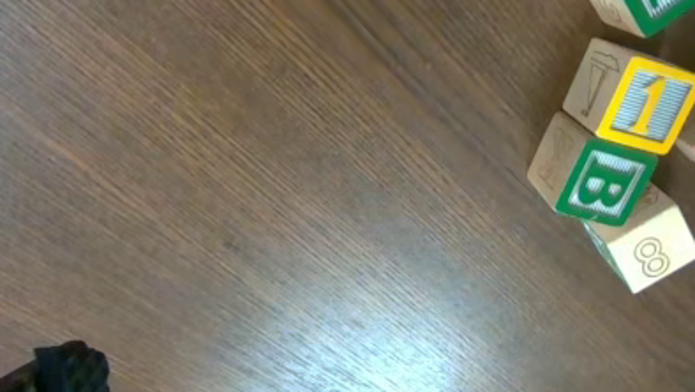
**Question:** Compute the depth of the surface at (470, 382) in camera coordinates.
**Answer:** about 27.8cm

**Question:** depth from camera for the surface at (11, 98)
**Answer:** about 20.8cm

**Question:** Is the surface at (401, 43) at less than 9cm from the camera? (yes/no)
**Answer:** no

